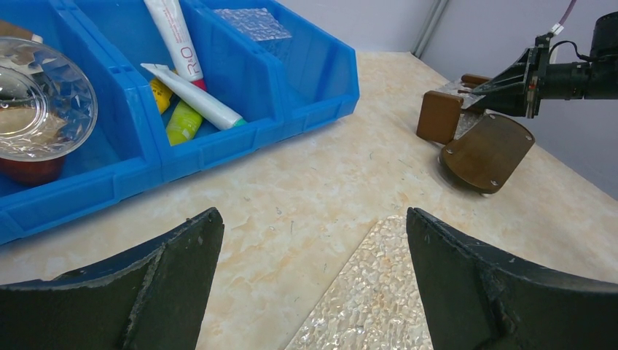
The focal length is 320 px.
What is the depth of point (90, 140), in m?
0.346
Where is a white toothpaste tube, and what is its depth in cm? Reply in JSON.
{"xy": [185, 57], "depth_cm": 42.6}
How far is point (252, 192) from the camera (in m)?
0.362
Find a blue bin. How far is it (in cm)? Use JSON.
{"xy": [112, 168], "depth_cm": 26.7}
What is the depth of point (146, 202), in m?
0.317
